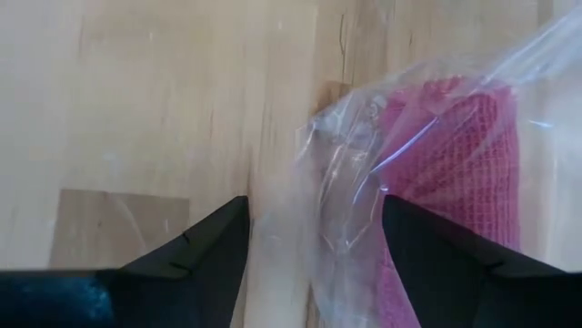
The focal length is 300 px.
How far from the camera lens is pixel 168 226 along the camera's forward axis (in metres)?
0.10

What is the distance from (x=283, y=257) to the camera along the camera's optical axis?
116mm

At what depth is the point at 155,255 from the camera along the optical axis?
63 mm

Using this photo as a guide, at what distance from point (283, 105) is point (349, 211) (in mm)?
52

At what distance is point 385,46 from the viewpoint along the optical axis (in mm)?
139

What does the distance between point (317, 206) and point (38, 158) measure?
0.10 m

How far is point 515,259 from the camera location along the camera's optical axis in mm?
63

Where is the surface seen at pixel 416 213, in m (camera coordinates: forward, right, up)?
(0.088, 0.038, -0.015)

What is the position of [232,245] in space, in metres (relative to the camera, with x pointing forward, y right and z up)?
(0.083, -0.016, -0.023)

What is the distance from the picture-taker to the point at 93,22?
0.346 feet

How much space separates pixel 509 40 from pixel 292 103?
0.433 ft

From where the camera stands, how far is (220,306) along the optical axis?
75 millimetres

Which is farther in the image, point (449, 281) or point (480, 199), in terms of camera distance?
point (480, 199)

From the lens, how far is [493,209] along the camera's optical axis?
4.10 inches

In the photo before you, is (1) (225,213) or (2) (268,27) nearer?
(1) (225,213)

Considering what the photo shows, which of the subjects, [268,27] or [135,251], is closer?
[135,251]

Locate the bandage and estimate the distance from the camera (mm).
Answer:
(455, 156), 110 mm

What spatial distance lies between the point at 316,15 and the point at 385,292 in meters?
0.12
